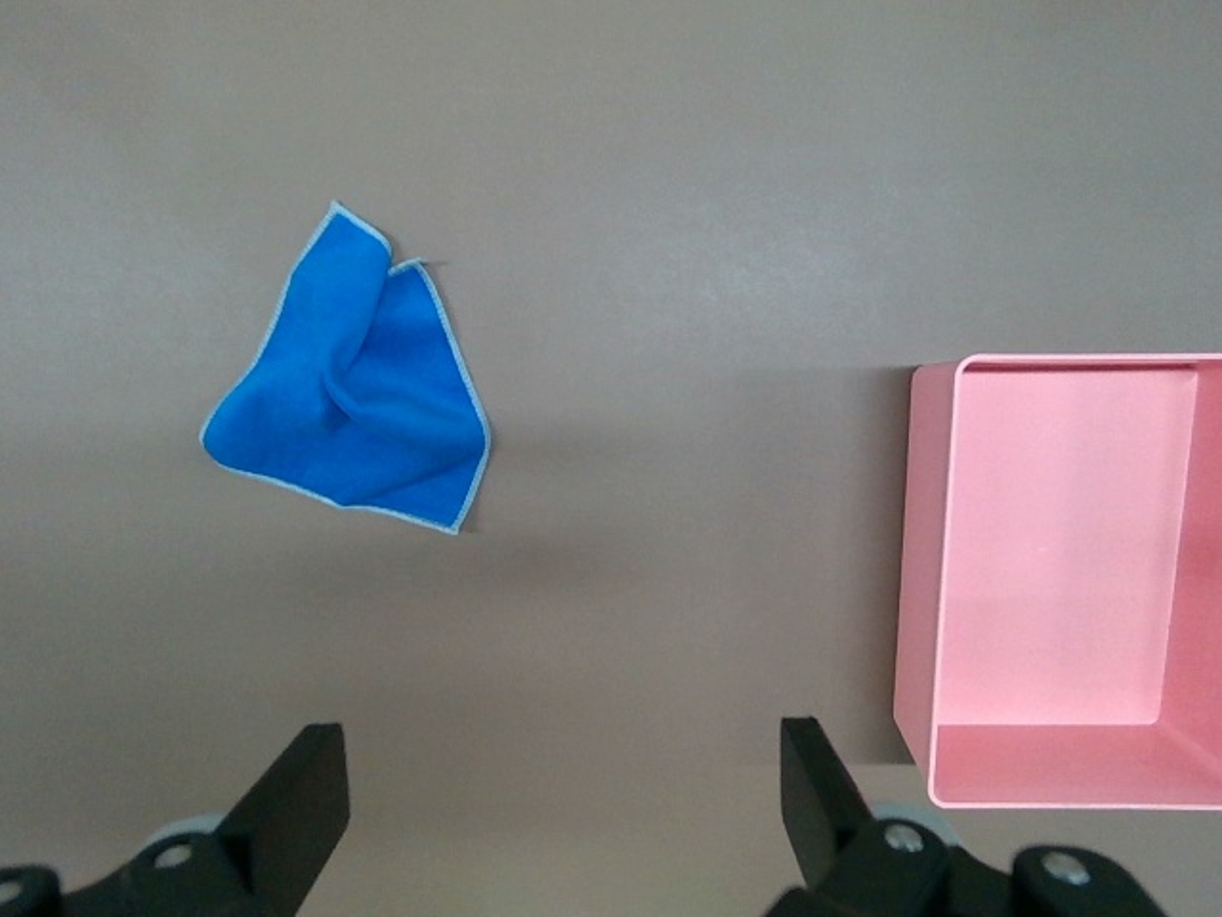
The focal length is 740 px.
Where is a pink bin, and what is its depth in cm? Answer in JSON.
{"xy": [1058, 663], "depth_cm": 60.5}
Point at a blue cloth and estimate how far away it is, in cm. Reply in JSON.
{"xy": [354, 411], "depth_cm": 55.8}
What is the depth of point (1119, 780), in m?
0.545
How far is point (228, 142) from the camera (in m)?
0.558
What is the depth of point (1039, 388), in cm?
57.0
